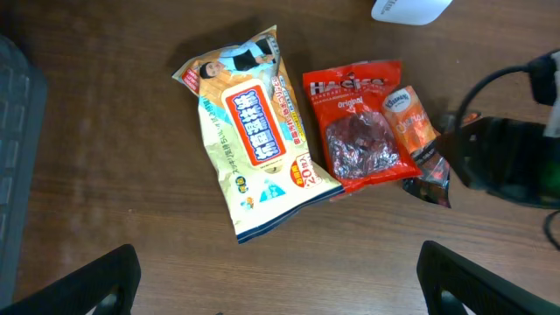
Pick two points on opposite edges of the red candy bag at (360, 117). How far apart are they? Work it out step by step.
True size ≈ 14.3 cm
Edges: (350, 65), (373, 183)
Size in the image = sqrt((373 - 350)^2 + (183 - 65)^2) = 120 px
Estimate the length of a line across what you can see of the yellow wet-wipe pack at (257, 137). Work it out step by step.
True size ≈ 20.3 cm
Edges: (222, 49), (290, 216)
Size in the image = sqrt((290 - 222)^2 + (216 - 49)^2) = 180 px
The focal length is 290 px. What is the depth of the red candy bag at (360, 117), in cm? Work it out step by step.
Depth = focal length * true size / size in the image = 290 * 14.3 / 120 = 34.6 cm
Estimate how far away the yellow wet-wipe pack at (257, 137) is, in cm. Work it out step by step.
Depth = focal length * true size / size in the image = 290 * 20.3 / 180 = 32.7 cm
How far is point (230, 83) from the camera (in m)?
0.313
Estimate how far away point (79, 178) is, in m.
0.333
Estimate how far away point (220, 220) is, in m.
0.345
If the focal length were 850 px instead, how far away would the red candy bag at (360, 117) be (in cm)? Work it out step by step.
Depth = focal length * true size / size in the image = 850 * 14.3 / 120 = 101.3 cm
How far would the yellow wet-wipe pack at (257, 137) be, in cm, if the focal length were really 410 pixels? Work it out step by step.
Depth = focal length * true size / size in the image = 410 * 20.3 / 180 = 46.2 cm
